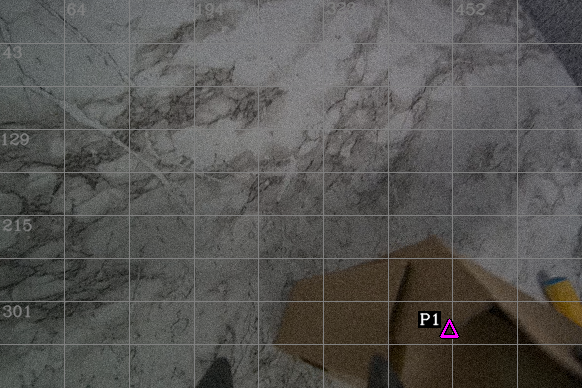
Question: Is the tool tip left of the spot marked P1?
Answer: Yep

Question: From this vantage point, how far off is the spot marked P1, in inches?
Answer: 4.4 inches

